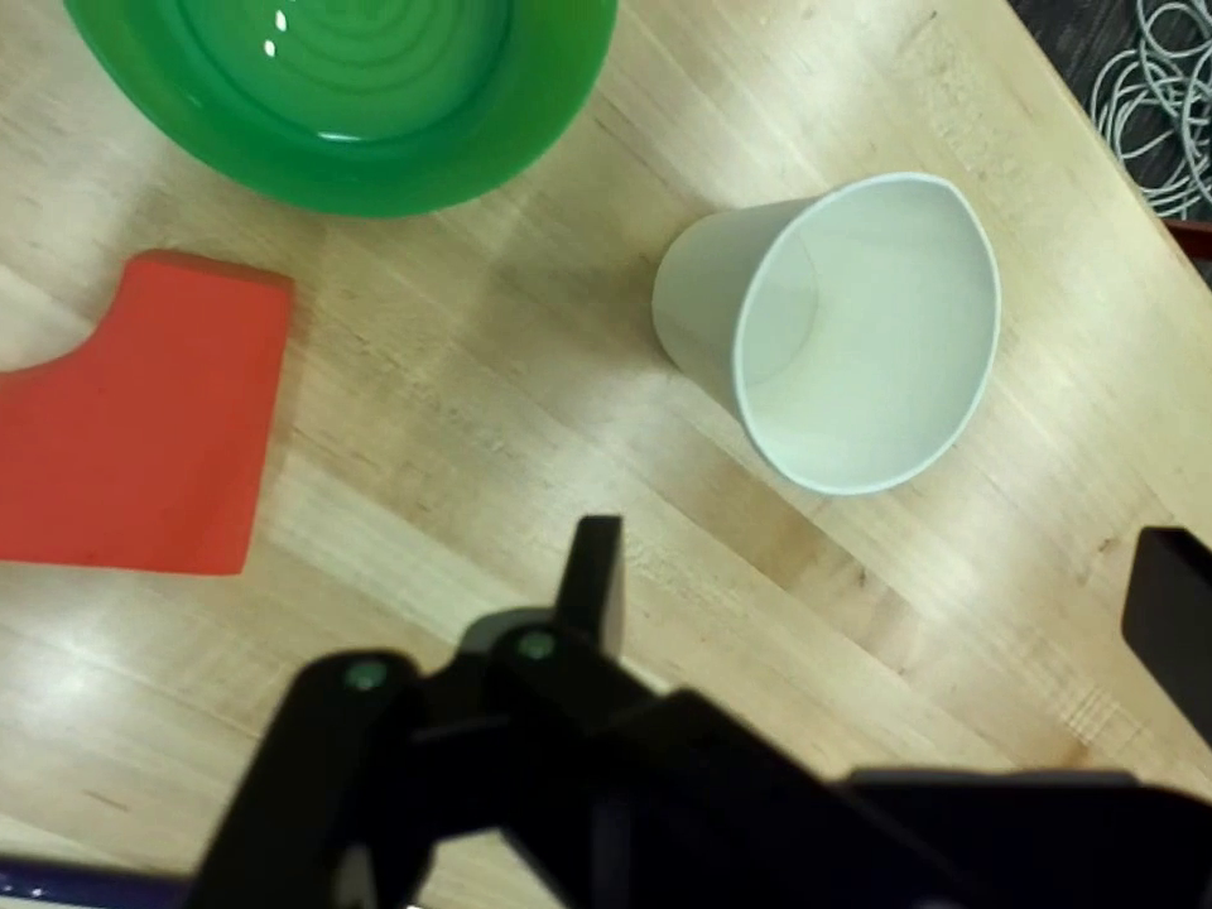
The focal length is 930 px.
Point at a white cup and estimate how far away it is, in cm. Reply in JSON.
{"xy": [836, 336], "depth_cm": 29.7}
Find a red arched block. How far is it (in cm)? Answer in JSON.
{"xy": [143, 429], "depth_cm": 22.4}
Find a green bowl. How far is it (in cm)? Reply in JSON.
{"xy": [355, 114], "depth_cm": 25.3}
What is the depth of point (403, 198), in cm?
22.4
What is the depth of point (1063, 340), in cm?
37.2
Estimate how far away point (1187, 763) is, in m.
0.476
